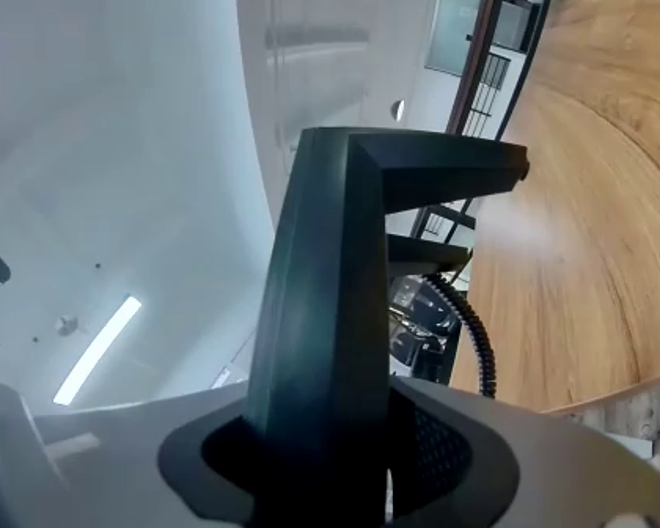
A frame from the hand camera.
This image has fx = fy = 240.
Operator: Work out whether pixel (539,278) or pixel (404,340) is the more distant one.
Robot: pixel (404,340)
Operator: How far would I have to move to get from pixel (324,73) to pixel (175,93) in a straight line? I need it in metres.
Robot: roughly 3.29 m
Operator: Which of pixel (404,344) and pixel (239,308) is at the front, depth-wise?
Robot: pixel (404,344)
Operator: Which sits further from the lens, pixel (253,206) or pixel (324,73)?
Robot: pixel (324,73)
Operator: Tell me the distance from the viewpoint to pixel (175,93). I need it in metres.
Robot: roughly 1.58 m
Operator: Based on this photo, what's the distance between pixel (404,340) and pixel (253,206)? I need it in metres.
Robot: roughly 1.91 m
